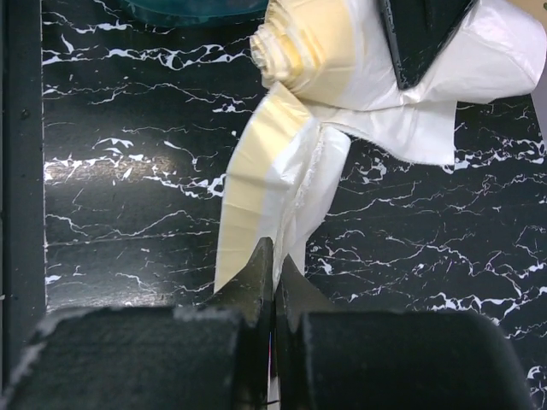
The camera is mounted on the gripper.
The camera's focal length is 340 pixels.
how far away is the spot at pixel (261, 126) from the camera in this shot
Answer in centimeters.
Answer: About 18.9 centimetres.
How far away does the spot at pixel (443, 120) sit from the point where this was shot? Answer in centimeters.
Answer: It's roughly 25.5 centimetres from the lens.
Is the separation between the spot at pixel (101, 90) and the camera under 80 centimetres? Yes or no?
Answer: yes
